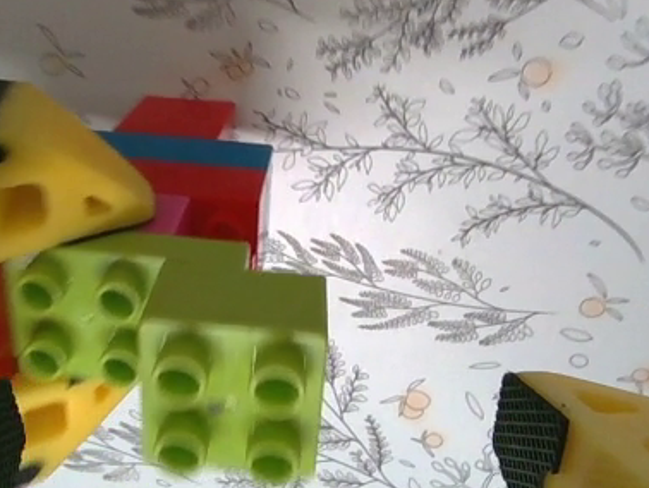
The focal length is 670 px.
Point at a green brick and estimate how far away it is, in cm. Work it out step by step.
Position in the image: (79, 298)
Edge pixels: (127, 232), (127, 384)
Apparent span = 384 - 232 = 152 px
Actual span ≈ 3.2 cm
Depth = focal length × actual span / apparent span = 670 × 3.2 / 152 = 14.1 cm
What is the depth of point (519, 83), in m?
0.214
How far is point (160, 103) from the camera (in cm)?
22.3
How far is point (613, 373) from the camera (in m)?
0.245
